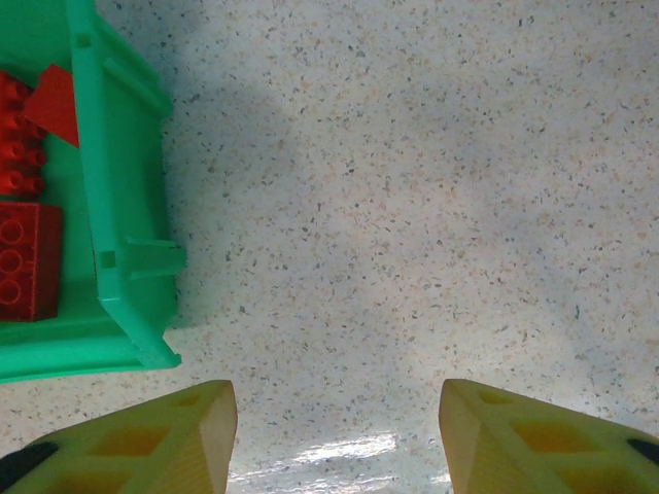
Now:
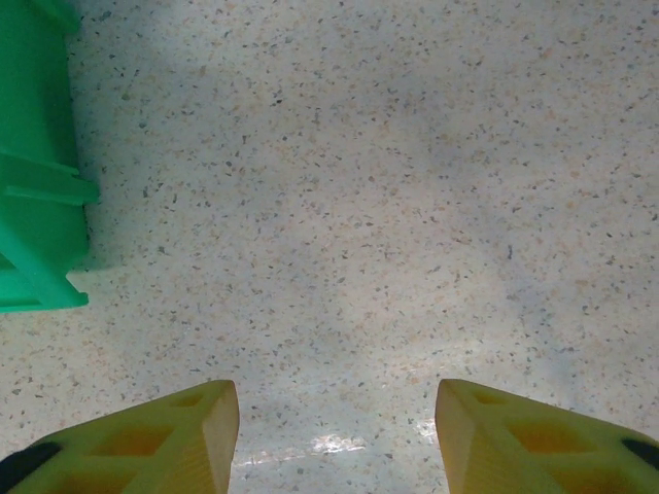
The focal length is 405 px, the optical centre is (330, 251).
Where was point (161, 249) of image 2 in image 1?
[242, 309]
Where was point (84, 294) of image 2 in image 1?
[178, 355]
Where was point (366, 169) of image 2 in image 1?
[434, 233]
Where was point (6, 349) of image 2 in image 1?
[102, 400]
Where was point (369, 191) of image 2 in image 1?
[437, 254]
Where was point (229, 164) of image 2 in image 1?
[305, 229]
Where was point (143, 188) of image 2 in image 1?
[226, 253]
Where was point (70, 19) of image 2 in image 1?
[166, 104]
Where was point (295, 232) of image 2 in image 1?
[366, 293]
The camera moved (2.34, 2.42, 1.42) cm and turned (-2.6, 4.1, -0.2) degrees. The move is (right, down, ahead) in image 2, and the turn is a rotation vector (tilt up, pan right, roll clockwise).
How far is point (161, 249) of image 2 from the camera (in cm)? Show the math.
Same point in image 1: (242, 309)
Lens distortion: small
With the camera's turn undone = (242, 309) rotated by (2.6, -4.1, 0.2) degrees = (212, 291)
Shift in x = 212 - 161 = 51 px
Pixels from centre = 212 - 330 = -118 px
Depth = (focal length × move right - pixels from centre × move ahead) / shift = (405 × 2.34 - (-118) × 1.42) / 51 = (947.7 - (-167.56)) / 51 = 1115.26 / 51 = 21.9 cm
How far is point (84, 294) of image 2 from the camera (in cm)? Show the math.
Same point in image 1: (178, 355)
Lens distortion: small
With the camera's turn undone = (178, 355) rotated by (2.6, -4.1, 0.2) degrees = (145, 338)
Shift in x = 145 - 84 = 61 px
Pixels from centre = 145 - 330 = -185 px
Depth = (focal length × move right - pixels from centre × move ahead) / shift = (405 × 2.34 - (-185) × 1.42) / 61 = (947.7 - (-262.7)) / 61 = 1210.4 / 61 = 19.8 cm
